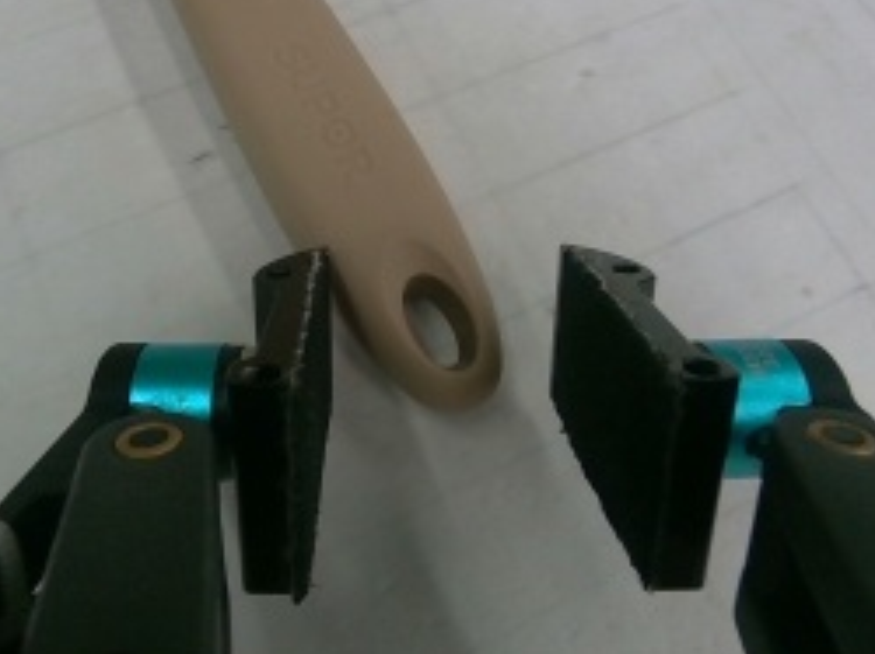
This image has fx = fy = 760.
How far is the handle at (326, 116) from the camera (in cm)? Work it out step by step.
Real size: about 2.0 cm
Endpoints: (249, 161), (380, 86)
Size in the image = sqrt((380 - 249)^2 + (161 - 86)^2) = 151 px
Depth = focal length * real size / size in the image = 760 * 2.0 / 151 = 10.1 cm
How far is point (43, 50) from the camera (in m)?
0.130
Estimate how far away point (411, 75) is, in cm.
13.0
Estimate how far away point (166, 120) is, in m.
0.126
